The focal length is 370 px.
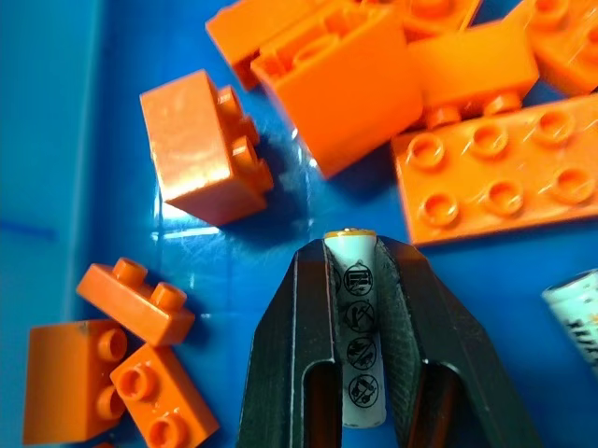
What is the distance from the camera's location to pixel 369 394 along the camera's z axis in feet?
0.29

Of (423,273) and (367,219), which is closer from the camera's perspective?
(423,273)

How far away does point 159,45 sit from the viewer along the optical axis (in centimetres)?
13.3

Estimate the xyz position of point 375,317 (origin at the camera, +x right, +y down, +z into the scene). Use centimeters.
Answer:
(2.0, 2.3, 9.2)

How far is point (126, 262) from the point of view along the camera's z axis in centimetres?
10.9

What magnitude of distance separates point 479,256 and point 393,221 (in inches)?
1.00

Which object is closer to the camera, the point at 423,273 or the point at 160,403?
the point at 423,273

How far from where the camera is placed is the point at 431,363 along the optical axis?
2.26 inches

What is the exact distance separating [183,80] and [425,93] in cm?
6.6

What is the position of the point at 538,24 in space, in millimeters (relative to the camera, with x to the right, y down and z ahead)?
(68, -56, 102)

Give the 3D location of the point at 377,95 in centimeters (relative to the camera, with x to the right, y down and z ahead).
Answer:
(2.1, -3.2, 9.3)

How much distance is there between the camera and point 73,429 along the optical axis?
0.317 feet

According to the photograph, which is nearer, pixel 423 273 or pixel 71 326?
pixel 423 273

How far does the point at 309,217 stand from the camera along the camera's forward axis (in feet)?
0.38

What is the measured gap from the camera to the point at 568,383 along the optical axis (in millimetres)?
95

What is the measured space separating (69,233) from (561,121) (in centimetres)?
15.3

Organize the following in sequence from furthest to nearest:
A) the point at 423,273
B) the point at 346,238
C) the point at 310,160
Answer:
the point at 310,160, the point at 346,238, the point at 423,273

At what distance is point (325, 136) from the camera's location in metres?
0.10

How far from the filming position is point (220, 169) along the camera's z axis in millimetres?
92

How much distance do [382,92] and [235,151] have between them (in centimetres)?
4.0

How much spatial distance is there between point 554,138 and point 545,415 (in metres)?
0.07

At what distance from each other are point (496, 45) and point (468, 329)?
0.08 m

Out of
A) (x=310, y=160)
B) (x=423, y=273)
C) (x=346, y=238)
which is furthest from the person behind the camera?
(x=310, y=160)
